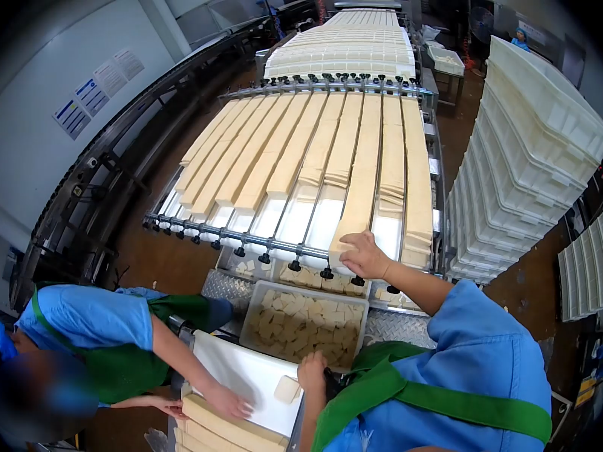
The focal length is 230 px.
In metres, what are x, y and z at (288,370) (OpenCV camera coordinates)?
(-0.033, 0.407, 0.560)

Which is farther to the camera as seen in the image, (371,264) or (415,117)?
(415,117)

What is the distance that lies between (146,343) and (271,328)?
0.83 meters

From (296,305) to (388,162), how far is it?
0.91m

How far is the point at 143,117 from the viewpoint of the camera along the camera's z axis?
122.04 inches

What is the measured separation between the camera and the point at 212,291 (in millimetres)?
1653

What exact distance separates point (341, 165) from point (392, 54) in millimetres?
1190

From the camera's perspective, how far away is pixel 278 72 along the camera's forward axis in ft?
4.91

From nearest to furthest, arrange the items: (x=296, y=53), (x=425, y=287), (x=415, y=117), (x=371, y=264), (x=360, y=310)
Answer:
(x=425, y=287), (x=371, y=264), (x=415, y=117), (x=360, y=310), (x=296, y=53)

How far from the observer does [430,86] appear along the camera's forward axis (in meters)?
1.16

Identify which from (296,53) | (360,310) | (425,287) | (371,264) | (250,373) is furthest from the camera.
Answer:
(296,53)

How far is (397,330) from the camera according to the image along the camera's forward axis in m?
1.28

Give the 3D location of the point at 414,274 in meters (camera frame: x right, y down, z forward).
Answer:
(0.259, 0.108, 0.477)

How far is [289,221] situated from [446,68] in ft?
9.48

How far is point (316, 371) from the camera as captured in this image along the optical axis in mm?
491

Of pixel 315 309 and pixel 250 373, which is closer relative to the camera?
pixel 250 373

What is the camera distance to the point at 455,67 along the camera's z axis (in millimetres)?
1824

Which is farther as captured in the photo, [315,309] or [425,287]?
[315,309]

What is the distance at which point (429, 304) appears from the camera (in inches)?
16.61

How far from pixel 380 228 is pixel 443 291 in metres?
0.27

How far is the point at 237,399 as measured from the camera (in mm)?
469

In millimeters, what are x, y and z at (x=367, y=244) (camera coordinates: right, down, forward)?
(151, 42, 519)

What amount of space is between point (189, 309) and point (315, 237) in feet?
2.02
